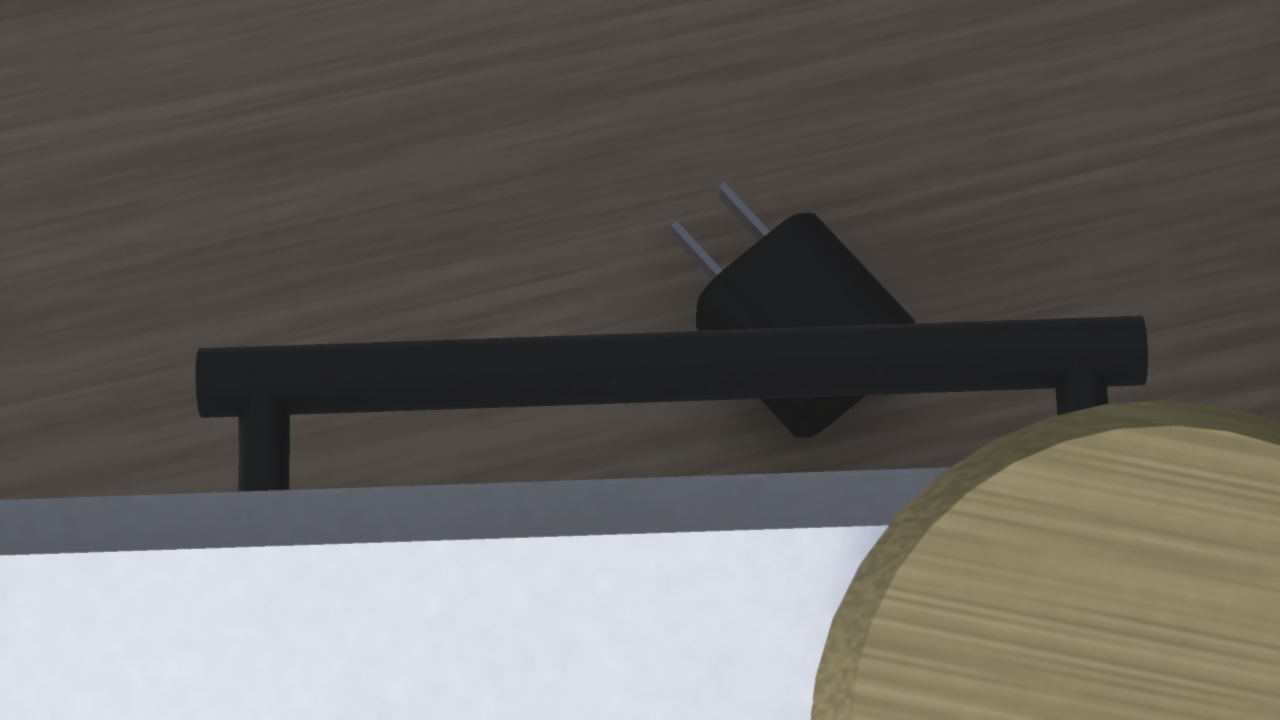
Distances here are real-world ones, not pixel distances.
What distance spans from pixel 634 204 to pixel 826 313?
57 mm

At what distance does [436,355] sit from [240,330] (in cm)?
17.7

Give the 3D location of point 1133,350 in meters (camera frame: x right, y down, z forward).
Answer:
(0.076, -0.001, 0.520)

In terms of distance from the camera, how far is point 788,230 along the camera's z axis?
2.196 ft

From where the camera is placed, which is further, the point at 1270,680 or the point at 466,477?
the point at 466,477

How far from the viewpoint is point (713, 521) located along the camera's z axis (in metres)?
0.47

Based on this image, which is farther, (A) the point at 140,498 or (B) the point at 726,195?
(B) the point at 726,195

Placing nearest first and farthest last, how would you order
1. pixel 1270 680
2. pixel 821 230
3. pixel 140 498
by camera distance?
pixel 1270 680 → pixel 140 498 → pixel 821 230

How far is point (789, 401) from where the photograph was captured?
2.175 ft

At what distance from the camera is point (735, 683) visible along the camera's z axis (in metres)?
0.46

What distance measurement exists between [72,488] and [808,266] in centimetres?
15.5

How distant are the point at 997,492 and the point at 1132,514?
14mm

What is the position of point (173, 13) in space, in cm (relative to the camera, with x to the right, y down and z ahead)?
(-9.9, -7.3, 71.5)

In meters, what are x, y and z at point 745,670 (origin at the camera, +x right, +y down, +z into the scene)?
(0.014, 0.042, 0.455)

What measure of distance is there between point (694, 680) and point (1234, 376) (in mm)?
259

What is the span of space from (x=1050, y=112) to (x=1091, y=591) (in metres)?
0.37

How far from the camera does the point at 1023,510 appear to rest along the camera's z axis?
34.7 cm

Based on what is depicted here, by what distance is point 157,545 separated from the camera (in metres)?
0.47

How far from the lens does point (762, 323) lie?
2.177 ft

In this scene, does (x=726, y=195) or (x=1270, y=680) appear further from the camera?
(x=726, y=195)

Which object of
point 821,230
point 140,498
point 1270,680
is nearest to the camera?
point 1270,680

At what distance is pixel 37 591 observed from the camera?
46.1cm

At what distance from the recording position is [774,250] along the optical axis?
66.8cm
